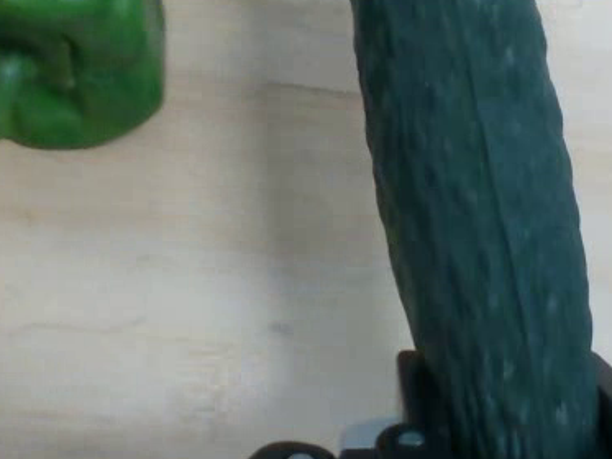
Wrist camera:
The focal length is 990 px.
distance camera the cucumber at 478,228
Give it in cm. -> 16.4
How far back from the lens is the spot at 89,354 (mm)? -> 234
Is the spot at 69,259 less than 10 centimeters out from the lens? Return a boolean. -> False
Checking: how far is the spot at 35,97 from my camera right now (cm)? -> 23.0
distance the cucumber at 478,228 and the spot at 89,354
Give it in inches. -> 4.3
